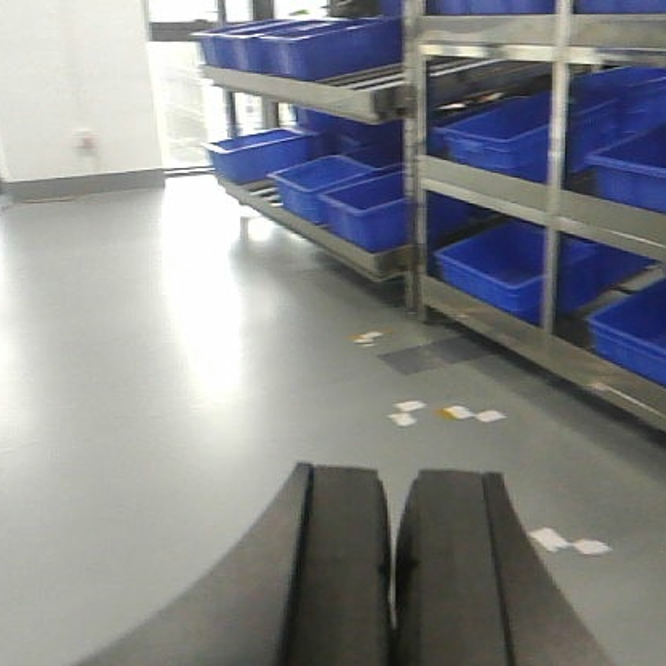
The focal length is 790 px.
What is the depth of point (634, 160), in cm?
179.3
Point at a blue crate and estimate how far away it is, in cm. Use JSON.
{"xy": [304, 183], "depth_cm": 324.7}
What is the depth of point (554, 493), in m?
1.71
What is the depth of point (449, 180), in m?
2.27
